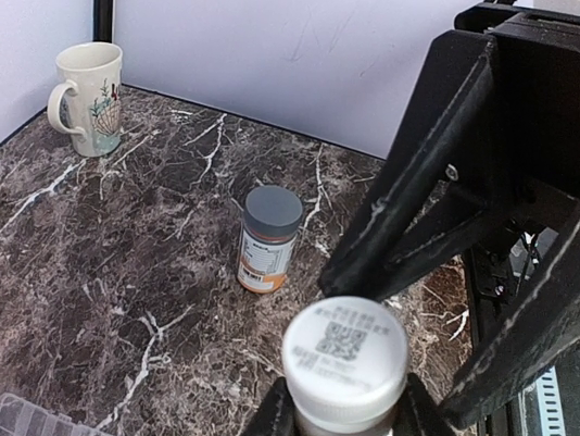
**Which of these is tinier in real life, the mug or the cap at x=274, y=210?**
The cap

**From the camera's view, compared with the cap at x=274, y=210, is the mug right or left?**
Left

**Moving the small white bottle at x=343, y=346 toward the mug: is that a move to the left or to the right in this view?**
Left

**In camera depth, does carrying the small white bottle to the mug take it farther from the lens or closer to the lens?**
Farther

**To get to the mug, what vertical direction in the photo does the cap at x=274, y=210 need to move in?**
Up

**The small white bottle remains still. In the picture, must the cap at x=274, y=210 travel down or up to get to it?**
Down

